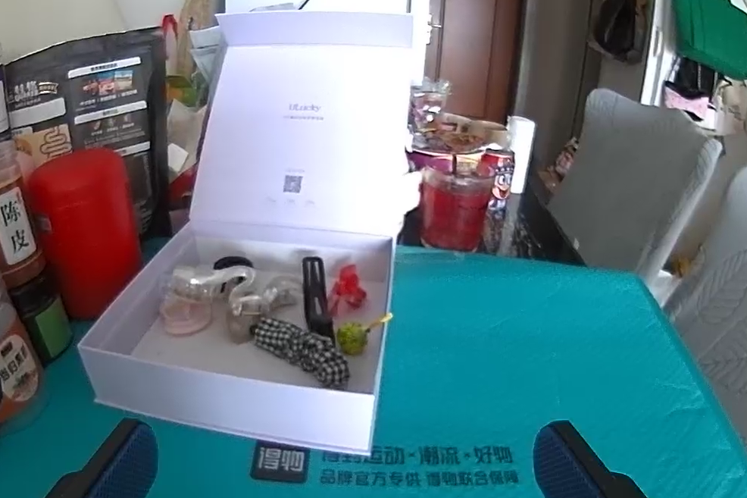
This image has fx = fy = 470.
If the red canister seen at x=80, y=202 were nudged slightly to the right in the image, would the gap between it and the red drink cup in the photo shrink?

yes

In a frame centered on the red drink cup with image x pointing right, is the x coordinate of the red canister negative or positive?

negative

